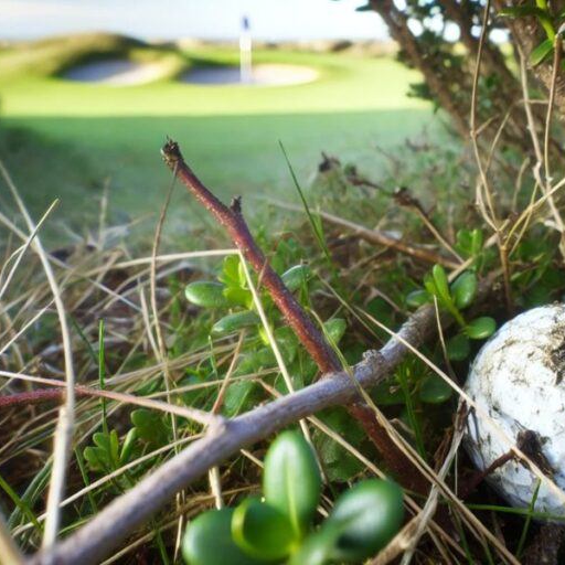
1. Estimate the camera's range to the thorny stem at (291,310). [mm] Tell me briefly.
About 145 mm from the camera.
